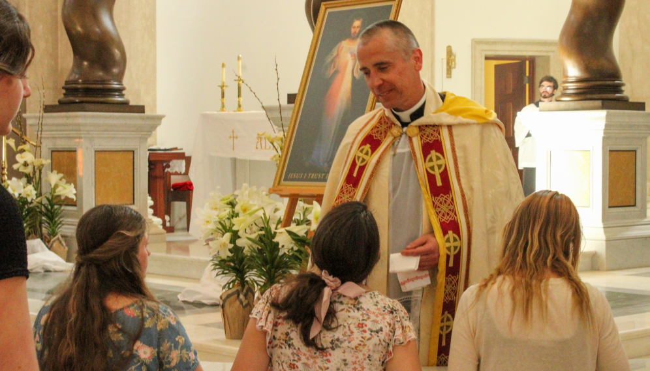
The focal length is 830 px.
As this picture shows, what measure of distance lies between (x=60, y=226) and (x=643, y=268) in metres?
4.93

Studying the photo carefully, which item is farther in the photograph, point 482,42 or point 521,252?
point 482,42

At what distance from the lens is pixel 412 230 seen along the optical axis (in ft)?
9.52

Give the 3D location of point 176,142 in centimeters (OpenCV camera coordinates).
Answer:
(-201, -58, 1123)

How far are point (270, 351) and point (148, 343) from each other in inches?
11.8

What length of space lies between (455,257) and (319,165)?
1432 mm

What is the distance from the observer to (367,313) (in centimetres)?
202

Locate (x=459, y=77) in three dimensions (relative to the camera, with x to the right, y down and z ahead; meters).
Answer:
(2.08, -1.66, 12.79)

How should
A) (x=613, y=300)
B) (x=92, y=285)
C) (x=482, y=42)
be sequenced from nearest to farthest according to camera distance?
(x=92, y=285) → (x=613, y=300) → (x=482, y=42)

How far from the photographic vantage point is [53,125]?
7.29m

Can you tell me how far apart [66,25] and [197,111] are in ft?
14.3

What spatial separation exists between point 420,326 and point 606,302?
0.86 m

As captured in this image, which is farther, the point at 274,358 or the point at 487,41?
the point at 487,41

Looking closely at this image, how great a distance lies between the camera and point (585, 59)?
21.6 ft

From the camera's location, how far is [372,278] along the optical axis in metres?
2.87

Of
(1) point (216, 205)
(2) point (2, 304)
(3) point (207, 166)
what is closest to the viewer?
(2) point (2, 304)

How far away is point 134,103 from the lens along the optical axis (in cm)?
879

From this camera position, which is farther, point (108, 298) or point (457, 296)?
point (457, 296)

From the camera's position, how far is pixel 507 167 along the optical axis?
287 centimetres

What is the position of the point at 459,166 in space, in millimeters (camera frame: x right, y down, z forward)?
(468, -66, 2895)

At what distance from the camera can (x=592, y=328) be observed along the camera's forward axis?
209 cm

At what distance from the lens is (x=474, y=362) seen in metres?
2.19

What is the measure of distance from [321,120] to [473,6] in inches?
367
